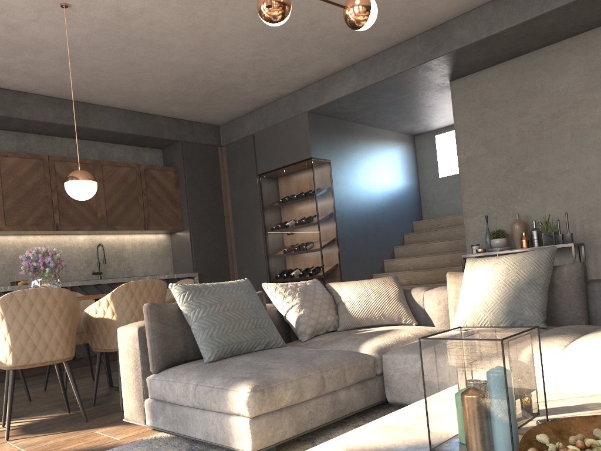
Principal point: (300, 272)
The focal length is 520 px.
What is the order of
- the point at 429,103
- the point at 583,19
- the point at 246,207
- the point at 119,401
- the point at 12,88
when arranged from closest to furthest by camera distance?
the point at 119,401 < the point at 583,19 < the point at 12,88 < the point at 429,103 < the point at 246,207

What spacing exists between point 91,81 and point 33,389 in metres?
3.23

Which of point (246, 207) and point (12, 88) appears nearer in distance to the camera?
point (12, 88)

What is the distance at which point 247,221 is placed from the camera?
7.19 meters

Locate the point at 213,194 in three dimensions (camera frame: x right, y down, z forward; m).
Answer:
(-1.22, -1.11, 7.31)

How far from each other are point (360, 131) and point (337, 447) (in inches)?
246

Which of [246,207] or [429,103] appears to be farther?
[246,207]

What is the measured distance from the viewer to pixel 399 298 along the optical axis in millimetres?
3406

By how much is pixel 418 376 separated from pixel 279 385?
711 millimetres

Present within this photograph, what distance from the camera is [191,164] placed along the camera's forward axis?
7087 mm

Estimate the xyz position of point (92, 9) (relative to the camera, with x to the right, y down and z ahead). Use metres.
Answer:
(-1.67, -2.12, 4.16)

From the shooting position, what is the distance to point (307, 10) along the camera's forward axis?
14.8 ft

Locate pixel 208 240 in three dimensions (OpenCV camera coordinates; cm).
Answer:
(-127, -45, 719)

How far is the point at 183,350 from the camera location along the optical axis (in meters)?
2.67

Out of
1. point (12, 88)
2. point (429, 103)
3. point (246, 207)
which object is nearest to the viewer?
point (12, 88)

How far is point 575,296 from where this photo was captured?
2.68m

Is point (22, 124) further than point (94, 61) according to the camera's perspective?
Yes

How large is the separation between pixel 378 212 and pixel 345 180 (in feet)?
2.52

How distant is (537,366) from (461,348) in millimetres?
206

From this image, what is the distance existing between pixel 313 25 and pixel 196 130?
2.90 metres

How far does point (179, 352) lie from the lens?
2.66 metres

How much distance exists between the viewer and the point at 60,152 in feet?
20.8

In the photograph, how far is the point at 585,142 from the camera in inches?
191
